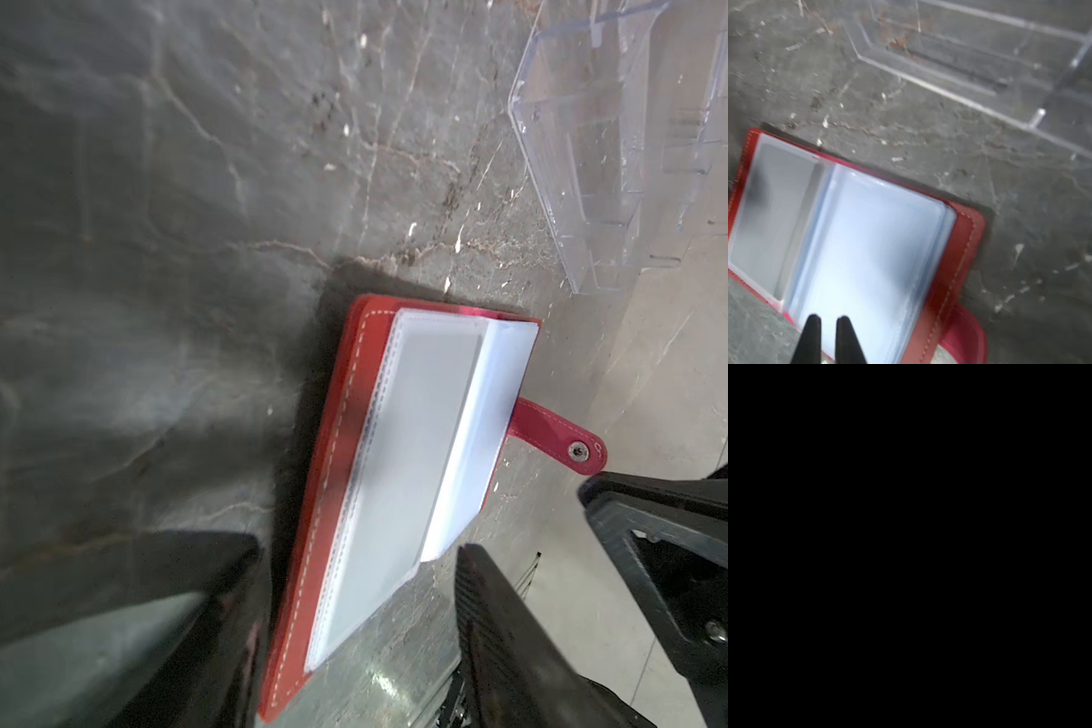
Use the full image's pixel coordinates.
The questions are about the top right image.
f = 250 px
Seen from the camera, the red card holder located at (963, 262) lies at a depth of 13 centimeters.
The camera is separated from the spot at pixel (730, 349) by 16 centimeters.
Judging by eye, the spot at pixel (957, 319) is 13 centimeters from the camera.
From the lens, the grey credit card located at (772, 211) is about 15 centimeters away.
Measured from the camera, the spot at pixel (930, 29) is 15 centimeters away.
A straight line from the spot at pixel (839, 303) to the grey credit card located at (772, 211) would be 7 centimeters long.
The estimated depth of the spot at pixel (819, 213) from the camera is 14 centimeters.
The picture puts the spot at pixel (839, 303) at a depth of 14 centimeters.
